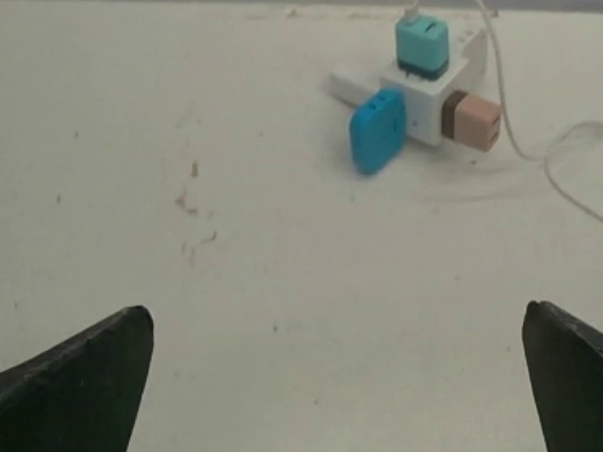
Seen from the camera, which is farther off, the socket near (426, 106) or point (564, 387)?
It's the socket near (426, 106).

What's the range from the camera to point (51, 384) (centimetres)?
Roughly 10.6 centimetres from the viewpoint.

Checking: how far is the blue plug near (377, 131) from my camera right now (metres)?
That's 0.529 metres.

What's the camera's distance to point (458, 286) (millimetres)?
Around 524 millimetres.

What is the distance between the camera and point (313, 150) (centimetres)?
57.2 centimetres.

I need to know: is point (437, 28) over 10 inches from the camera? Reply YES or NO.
YES

